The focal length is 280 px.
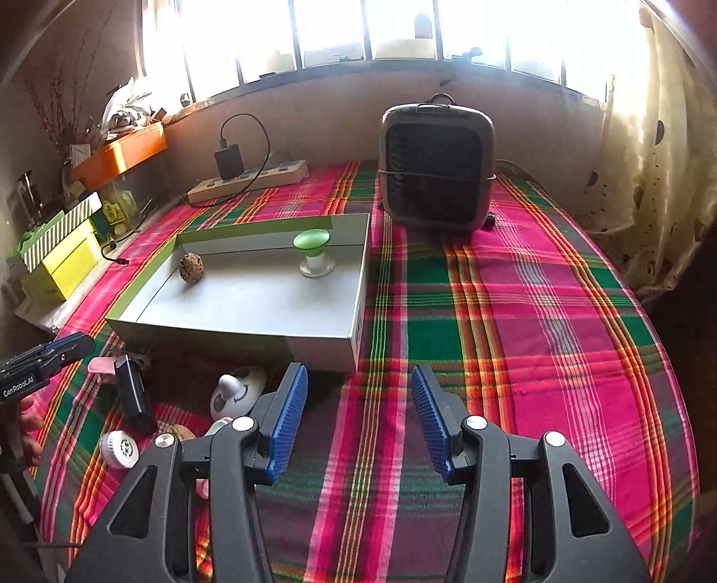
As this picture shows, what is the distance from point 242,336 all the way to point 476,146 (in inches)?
9.69

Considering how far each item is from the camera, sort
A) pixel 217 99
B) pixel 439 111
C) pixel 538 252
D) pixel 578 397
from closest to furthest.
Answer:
pixel 578 397 < pixel 439 111 < pixel 538 252 < pixel 217 99

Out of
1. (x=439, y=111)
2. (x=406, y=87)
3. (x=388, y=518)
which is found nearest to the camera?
(x=388, y=518)

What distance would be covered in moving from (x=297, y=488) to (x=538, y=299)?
0.743 feet

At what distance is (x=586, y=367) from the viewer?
0.475 ft

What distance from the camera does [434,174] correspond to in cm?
23.8

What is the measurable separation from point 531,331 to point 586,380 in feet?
0.194

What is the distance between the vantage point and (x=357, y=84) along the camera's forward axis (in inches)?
16.22

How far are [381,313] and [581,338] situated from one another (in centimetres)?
16.6

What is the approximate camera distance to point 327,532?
0.332 feet

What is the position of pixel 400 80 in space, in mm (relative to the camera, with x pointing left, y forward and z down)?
(-84, 396, -419)

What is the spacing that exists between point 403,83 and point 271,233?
40.7cm

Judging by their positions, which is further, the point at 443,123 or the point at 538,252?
the point at 538,252

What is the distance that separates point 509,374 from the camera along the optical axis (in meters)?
0.155

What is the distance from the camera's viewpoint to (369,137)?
489 mm

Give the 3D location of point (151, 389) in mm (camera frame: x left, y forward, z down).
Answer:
(166, 170, 71)

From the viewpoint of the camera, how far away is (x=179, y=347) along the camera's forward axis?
184 mm

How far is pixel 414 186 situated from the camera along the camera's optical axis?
254 mm

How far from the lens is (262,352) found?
0.169m

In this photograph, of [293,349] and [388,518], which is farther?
[293,349]

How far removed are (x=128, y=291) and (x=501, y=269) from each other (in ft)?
1.222

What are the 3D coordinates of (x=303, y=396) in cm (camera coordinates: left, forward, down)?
(2.2, 10.8, 3.9)
